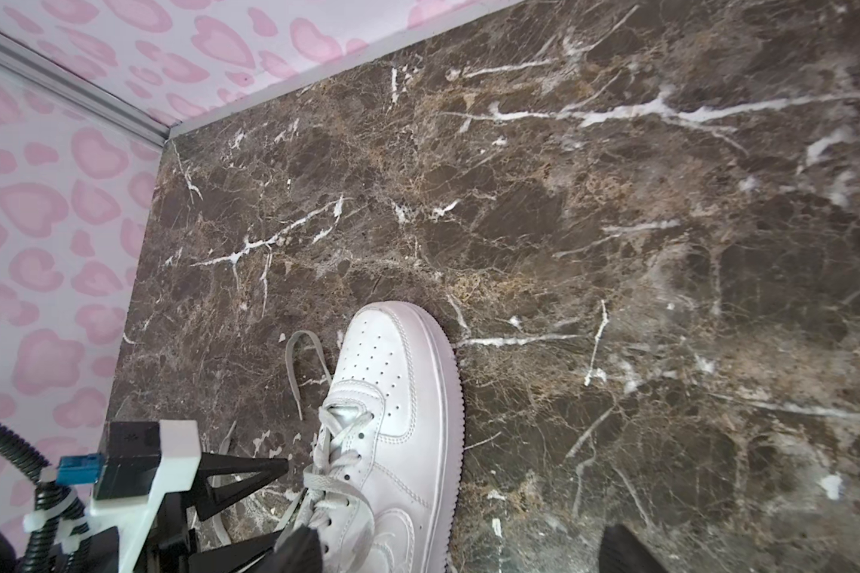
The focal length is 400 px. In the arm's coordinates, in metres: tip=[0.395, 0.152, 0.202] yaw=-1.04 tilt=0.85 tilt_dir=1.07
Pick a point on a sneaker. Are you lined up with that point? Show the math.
Sneaker: pixel (382, 475)
Going straight down, the gripper lands at: (603, 466)
Error right in the image ≈ -0.129 m
Error up in the image ≈ -0.005 m
Image right, in the arm's axes = (cos(yaw), sin(yaw)) = (cos(-1.04), sin(-1.04)) = (0.506, -0.862)
Image up, in the arm's axes = (-sin(yaw), cos(yaw)) = (0.862, 0.506)
Move = error right · image right + error up · image up = -0.129 · (0.506, -0.862) + (-0.005) · (0.862, 0.506) = (-0.070, 0.109) m
Target = tip + move = (0.395, 0.152) + (-0.070, 0.109) = (0.325, 0.261) m
Distance to move = √((-0.070)² + 0.109²) = 0.130 m
Lined up (within 0.02 m)? 0.130 ≥ 0.02, so no
